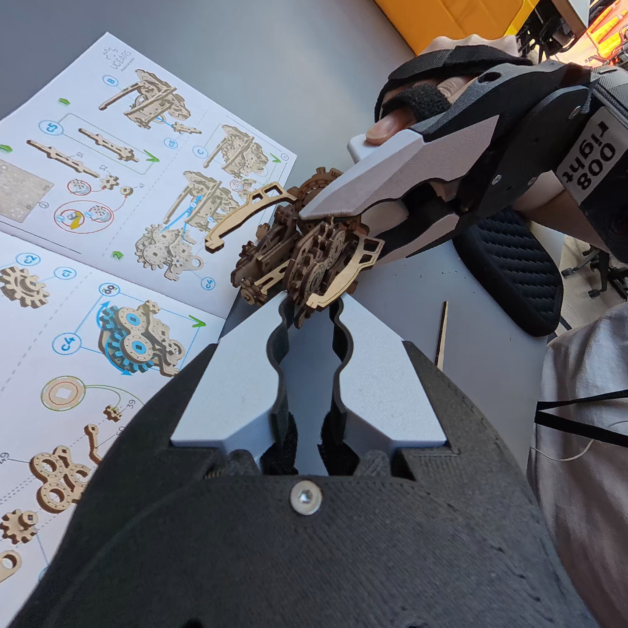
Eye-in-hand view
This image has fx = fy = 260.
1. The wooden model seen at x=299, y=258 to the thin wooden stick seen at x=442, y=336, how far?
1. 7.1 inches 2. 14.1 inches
1
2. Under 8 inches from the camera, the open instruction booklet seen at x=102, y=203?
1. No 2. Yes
2
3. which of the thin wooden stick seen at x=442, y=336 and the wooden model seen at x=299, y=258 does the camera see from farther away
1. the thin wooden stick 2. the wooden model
1
